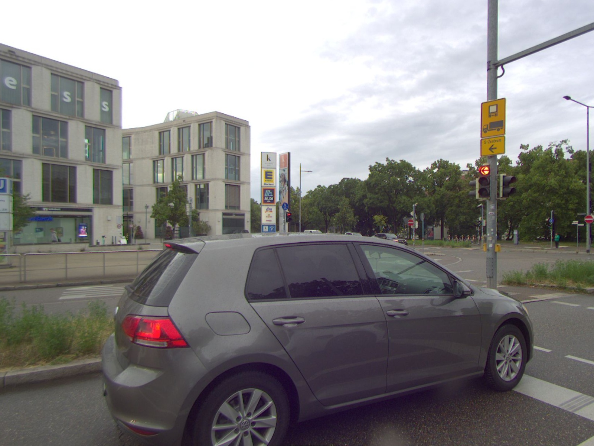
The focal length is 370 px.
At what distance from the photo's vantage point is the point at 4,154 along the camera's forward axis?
3172 cm

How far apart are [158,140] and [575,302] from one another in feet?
184

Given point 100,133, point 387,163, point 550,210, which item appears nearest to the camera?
point 100,133

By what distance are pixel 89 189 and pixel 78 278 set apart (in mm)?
28289

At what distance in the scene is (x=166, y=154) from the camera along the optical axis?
5379 centimetres

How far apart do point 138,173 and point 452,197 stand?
4843 centimetres

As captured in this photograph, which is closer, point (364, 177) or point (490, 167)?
point (490, 167)

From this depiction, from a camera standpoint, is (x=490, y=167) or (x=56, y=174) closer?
(x=56, y=174)

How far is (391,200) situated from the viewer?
6404 centimetres

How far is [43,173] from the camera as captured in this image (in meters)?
38.0

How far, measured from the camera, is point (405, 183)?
61875 mm

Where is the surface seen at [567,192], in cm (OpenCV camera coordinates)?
(3432, -369, 4488)

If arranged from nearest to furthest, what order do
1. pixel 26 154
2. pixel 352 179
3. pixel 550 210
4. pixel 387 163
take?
pixel 26 154 → pixel 550 210 → pixel 387 163 → pixel 352 179

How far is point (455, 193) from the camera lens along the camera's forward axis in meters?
56.0

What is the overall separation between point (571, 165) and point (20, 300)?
64199mm

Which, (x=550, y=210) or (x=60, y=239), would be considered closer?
(x=60, y=239)

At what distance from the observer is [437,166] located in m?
68.9

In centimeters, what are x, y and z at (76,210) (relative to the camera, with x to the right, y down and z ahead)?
(-2095, -110, 3582)

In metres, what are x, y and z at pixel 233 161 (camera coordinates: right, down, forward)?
(-8.83, -8.22, 51.69)

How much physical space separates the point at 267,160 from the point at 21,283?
29.9 m

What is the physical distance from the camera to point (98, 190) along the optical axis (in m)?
37.9

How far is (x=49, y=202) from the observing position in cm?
3412

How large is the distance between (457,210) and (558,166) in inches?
558
